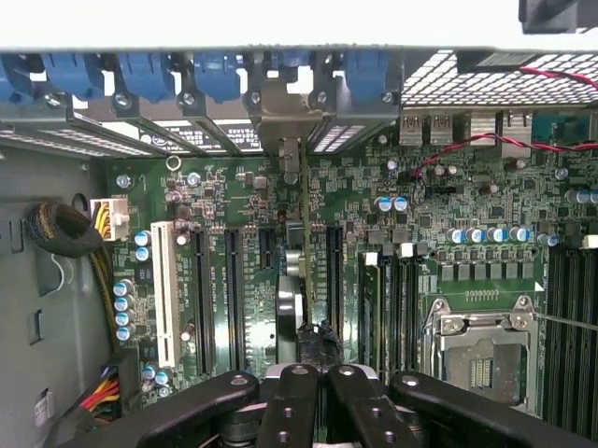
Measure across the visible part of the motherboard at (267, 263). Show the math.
Actual span ~ 27.5 cm
Opposite edges: (114, 259), (549, 271)
Span in pixels = sqrt((549 - 114)**2 + (271 - 259)**2) = 435 px
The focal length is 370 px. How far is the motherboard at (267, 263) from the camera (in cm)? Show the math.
Depth = focal length * actual span / span in pixels = 370 * 27.5 / 435 = 23.4 cm
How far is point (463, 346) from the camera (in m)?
0.24
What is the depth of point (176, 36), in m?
0.07
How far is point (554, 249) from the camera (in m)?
0.23
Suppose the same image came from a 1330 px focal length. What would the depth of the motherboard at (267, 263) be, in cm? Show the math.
Depth = focal length * actual span / span in pixels = 1330 * 27.5 / 435 = 84.1 cm
